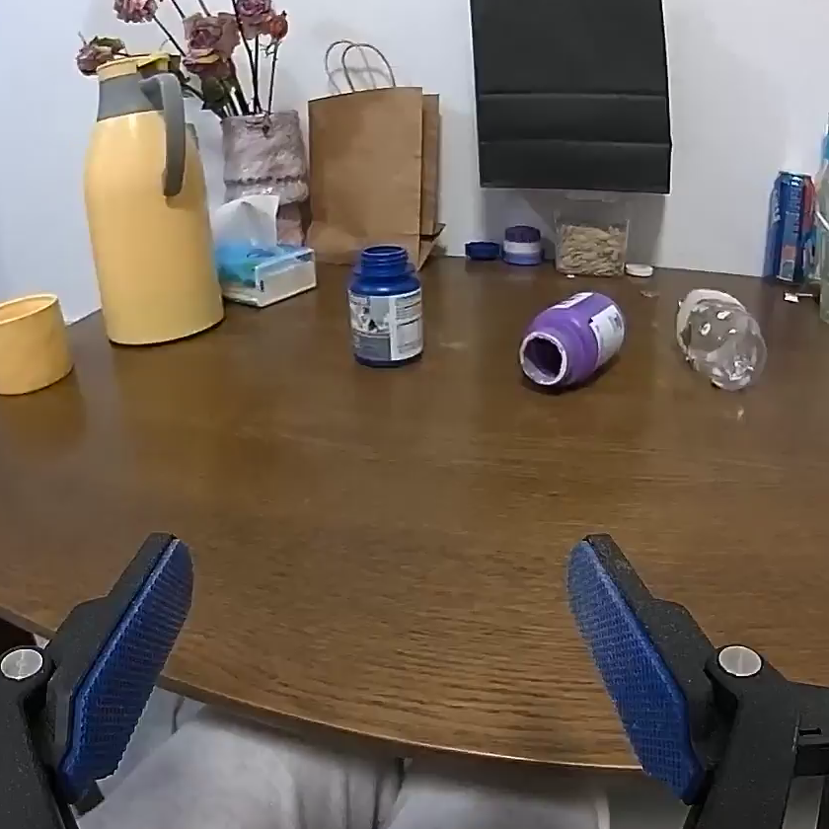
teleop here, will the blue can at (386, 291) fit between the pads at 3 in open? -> Yep.
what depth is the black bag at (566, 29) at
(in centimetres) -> About 64.0 cm.
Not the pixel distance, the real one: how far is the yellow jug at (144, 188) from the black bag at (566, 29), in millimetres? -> About 534 mm.
